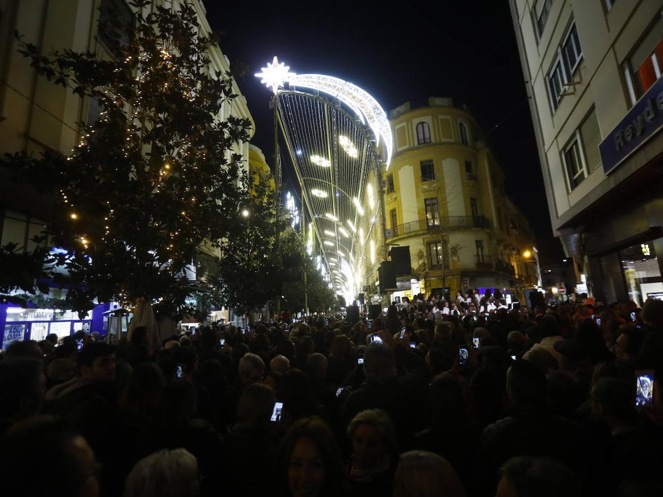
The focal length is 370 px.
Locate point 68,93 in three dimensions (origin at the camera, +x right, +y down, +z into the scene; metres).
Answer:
(-7.59, -4.49, 11.07)

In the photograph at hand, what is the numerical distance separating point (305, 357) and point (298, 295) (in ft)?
88.0

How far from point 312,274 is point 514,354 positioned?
36.2m

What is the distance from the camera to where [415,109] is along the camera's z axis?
41.2 m

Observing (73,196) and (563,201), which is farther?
(563,201)

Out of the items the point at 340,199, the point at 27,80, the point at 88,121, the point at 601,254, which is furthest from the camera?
the point at 340,199

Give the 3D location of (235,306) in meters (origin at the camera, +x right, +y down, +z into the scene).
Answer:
(-5.14, 3.15, 20.21)

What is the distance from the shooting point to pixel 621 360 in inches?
170

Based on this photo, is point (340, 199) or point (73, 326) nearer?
point (73, 326)

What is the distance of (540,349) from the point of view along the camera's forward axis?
159 inches

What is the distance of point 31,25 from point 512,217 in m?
56.3

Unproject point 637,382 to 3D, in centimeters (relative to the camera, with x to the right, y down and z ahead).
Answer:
(217, 95, 252)

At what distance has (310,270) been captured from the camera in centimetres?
3908

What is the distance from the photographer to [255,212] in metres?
13.9

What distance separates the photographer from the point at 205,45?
27.2 feet

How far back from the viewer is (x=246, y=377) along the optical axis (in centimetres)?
445

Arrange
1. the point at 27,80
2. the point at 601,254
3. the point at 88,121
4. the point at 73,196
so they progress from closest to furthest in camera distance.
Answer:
the point at 73,196 → the point at 27,80 → the point at 88,121 → the point at 601,254

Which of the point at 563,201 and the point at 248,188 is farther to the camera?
the point at 563,201

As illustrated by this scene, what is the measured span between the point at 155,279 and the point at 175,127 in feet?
10.2

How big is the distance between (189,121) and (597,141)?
42.7 feet

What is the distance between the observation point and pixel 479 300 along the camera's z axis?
1896cm

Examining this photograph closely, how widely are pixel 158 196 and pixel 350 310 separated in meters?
11.3

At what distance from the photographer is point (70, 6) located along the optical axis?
1112cm
